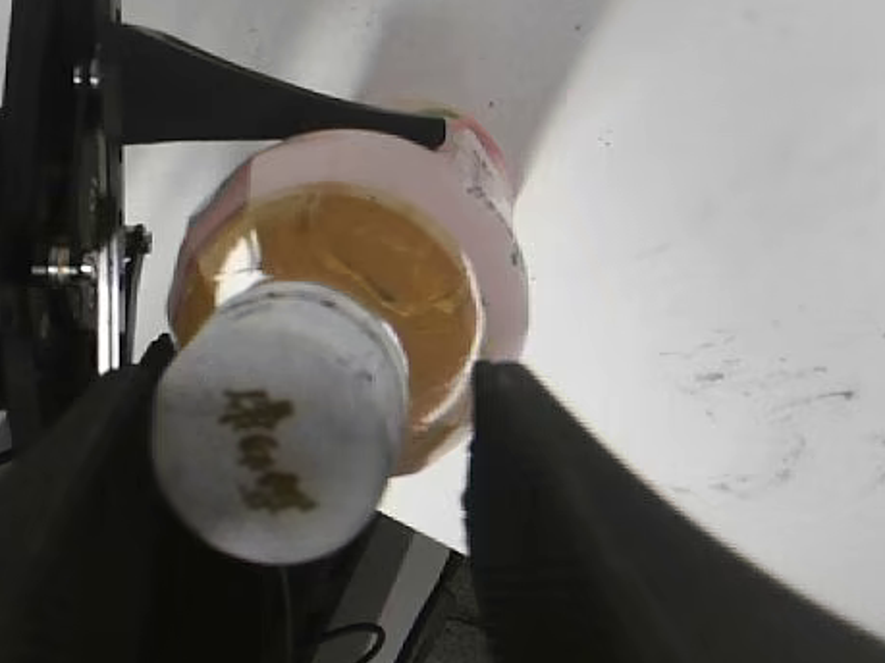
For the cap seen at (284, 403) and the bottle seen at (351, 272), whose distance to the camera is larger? The more distant is the bottle.
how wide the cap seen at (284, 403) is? About 0.028 metres, judging by the image.
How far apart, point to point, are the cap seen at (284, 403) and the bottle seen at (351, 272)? ~0.040 metres
